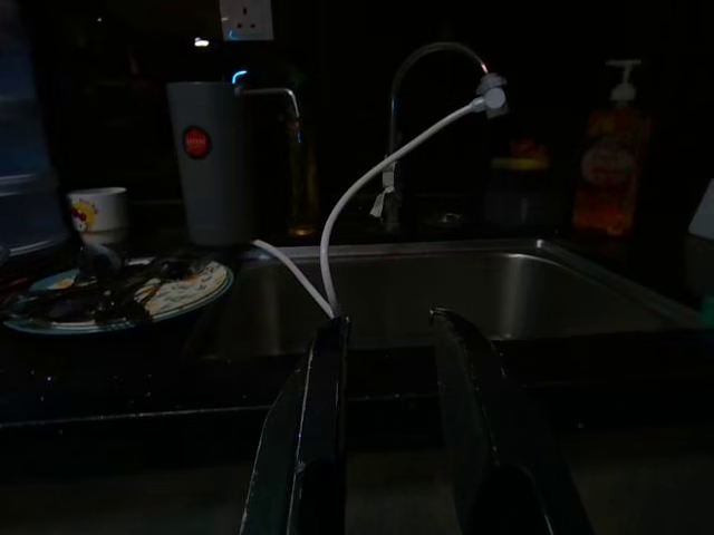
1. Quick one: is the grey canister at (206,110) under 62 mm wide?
No
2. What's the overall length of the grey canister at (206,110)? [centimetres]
About 23.1 cm
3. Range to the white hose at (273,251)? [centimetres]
About 71.7 cm
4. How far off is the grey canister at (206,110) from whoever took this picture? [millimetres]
About 624 mm
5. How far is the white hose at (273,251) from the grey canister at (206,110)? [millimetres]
About 228 mm
